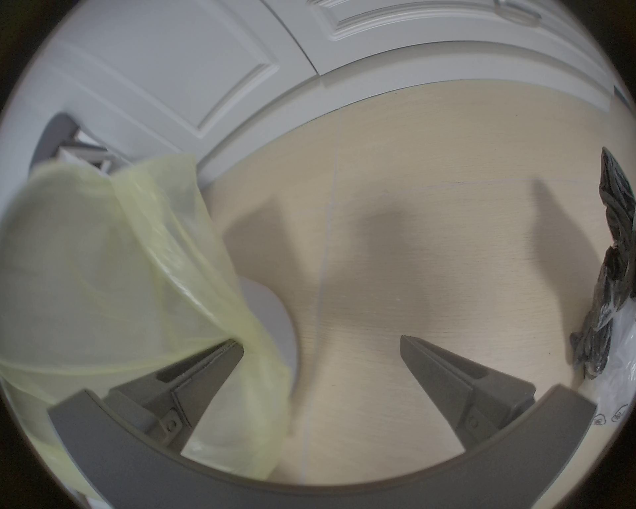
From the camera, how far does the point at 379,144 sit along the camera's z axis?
20.6 centimetres

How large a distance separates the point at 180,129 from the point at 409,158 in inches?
22.06

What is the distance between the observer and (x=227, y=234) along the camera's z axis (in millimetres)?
330

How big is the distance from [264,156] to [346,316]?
40.1 cm

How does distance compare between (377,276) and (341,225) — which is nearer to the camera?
(377,276)

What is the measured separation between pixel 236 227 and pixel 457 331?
0.365m

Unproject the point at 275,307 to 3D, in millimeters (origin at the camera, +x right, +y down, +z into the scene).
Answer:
(-51, 62, 198)

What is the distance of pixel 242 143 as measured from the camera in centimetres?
40.2

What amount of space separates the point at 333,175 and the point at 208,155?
0.464 meters

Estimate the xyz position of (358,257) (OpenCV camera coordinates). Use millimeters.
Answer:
(41, 2, 171)

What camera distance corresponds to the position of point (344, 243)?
0.604 feet

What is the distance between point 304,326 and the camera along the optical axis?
6.91 inches

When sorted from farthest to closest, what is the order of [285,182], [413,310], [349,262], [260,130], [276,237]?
1. [260,130]
2. [285,182]
3. [276,237]
4. [349,262]
5. [413,310]

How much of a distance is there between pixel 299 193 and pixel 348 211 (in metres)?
0.096

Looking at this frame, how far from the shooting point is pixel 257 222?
28.5 cm

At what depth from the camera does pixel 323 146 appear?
267 mm

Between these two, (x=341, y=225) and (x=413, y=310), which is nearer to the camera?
(x=413, y=310)

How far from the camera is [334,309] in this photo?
6.53 inches

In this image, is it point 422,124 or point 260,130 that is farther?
point 260,130

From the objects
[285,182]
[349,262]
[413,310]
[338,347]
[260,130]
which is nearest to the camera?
[413,310]

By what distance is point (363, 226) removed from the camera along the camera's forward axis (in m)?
0.179

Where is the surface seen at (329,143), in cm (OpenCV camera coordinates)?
(2.0, -19.1, 26.2)

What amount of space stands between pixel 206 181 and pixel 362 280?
2.284 feet
